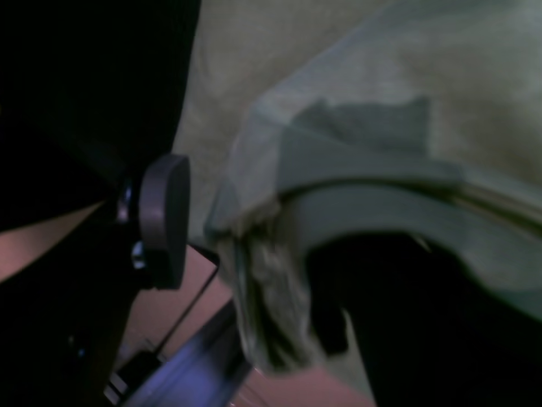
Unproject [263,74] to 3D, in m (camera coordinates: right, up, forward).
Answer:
(-0.005, 0.071, 0.172)

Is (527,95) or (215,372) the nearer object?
(527,95)

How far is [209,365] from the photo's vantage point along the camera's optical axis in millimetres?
254

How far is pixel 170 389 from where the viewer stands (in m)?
0.233

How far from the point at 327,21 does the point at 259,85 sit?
4.6 centimetres

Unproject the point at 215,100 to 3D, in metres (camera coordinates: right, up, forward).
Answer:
(-0.035, 0.063, 0.187)

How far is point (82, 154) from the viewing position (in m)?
0.267

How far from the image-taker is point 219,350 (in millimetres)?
264

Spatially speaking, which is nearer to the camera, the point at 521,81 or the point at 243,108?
the point at 521,81

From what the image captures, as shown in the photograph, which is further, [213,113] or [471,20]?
[213,113]

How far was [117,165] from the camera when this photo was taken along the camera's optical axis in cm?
25.1

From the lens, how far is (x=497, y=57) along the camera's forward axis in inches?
4.63

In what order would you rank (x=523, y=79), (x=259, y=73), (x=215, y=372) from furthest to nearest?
(x=215, y=372)
(x=259, y=73)
(x=523, y=79)

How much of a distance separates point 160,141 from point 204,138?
1.70 inches

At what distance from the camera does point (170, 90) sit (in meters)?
0.203

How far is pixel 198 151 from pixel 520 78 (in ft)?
0.533

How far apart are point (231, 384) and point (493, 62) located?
263 mm

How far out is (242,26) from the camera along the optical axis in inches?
6.59

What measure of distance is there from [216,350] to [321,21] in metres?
0.252

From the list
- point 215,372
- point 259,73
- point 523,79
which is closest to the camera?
point 523,79

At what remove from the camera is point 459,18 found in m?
0.121

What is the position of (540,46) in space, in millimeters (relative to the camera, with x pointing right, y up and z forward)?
(91, 53, 113)
